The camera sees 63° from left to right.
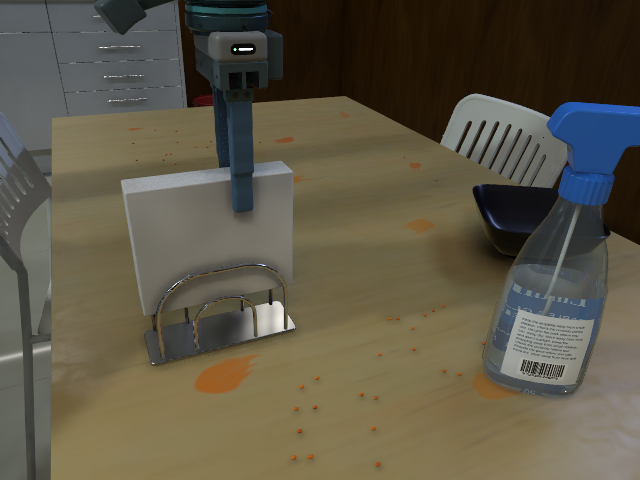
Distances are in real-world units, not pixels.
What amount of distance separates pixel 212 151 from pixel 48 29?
2.040 meters

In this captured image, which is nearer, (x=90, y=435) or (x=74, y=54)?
(x=90, y=435)

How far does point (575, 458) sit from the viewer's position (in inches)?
16.46

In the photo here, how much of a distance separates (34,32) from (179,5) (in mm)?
997

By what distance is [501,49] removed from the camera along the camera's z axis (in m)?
2.415

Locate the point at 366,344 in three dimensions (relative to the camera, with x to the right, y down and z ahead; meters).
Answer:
(0.048, 0.108, 0.533)

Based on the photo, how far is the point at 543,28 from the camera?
85.90 inches

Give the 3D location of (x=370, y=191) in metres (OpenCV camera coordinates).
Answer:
(0.086, -0.083, 0.885)

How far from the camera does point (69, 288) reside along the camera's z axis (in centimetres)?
60.4

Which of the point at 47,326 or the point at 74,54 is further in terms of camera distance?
the point at 74,54

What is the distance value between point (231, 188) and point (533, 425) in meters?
0.333

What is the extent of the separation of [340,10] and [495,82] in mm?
1633

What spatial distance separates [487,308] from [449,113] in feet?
7.962

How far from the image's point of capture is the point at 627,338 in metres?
0.556

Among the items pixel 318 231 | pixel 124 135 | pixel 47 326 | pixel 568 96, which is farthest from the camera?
pixel 568 96

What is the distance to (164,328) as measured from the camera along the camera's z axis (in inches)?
21.22

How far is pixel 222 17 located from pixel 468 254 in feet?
1.524

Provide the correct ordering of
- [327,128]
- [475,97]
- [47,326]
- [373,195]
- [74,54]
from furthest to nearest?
[74,54]
[475,97]
[327,128]
[47,326]
[373,195]

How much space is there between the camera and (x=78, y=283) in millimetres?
613

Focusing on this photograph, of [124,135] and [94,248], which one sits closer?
[94,248]

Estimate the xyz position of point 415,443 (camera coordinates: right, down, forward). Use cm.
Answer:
(7.9, 16.8, 42.6)

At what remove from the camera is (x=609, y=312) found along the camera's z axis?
59.7 centimetres

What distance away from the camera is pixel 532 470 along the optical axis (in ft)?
1.335
